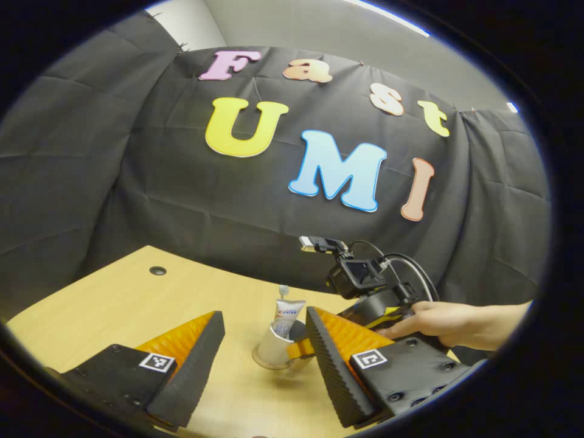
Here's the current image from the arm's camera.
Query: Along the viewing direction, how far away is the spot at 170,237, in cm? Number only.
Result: 83
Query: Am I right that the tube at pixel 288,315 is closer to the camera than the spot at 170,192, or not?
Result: yes
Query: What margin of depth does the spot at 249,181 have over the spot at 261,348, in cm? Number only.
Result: 51
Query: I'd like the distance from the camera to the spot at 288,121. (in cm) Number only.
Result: 82
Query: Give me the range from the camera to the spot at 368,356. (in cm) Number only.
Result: 6
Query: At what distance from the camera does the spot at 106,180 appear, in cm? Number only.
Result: 68
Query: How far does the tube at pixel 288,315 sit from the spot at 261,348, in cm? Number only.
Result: 12
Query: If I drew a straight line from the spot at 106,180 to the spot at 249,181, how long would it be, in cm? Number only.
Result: 83
